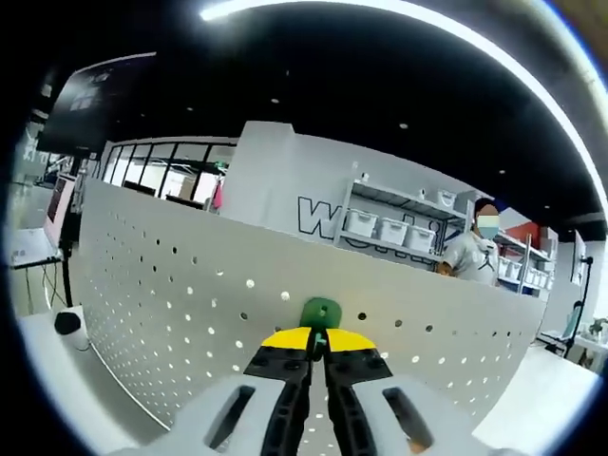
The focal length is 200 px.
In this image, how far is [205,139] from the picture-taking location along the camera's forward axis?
3.26m

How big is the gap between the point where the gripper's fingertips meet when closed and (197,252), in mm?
106

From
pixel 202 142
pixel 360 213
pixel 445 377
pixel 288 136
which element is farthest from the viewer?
pixel 202 142

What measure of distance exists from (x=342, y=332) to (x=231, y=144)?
12.648ft

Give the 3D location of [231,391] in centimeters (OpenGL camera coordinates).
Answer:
(-2.7, -5.2, -4.6)

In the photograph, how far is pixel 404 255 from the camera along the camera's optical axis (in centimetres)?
245.9

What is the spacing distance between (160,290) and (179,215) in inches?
2.79

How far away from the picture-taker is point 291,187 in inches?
103.81

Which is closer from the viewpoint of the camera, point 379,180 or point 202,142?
point 379,180

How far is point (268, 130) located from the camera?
8.458 feet

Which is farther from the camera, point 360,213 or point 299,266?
point 360,213

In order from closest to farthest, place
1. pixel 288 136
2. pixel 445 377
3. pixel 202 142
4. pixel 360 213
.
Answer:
pixel 445 377 → pixel 360 213 → pixel 288 136 → pixel 202 142

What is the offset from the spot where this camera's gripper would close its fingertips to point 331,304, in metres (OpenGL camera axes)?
(-0.002, 0.012, 0.013)

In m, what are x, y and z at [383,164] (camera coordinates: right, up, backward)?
(0.956, 0.956, -2.592)

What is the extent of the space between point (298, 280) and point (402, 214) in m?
2.72

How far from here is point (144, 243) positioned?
138 millimetres

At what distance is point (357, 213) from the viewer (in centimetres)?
198.0

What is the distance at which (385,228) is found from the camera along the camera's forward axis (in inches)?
78.60

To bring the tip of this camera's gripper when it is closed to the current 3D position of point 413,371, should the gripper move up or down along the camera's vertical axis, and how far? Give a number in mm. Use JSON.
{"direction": "down", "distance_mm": 46}

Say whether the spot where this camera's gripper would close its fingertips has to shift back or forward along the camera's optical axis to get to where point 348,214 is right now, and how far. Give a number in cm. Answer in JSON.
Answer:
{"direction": "forward", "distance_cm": 194.3}

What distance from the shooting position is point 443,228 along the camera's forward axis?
2.50 m

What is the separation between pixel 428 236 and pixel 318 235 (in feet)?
4.46

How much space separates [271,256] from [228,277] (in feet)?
0.12

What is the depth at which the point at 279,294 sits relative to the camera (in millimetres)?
121

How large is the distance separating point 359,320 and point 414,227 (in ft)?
6.99

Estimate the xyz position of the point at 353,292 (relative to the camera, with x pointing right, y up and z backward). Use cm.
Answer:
(2.3, -3.6, -11.6)

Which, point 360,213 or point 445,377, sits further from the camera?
point 360,213
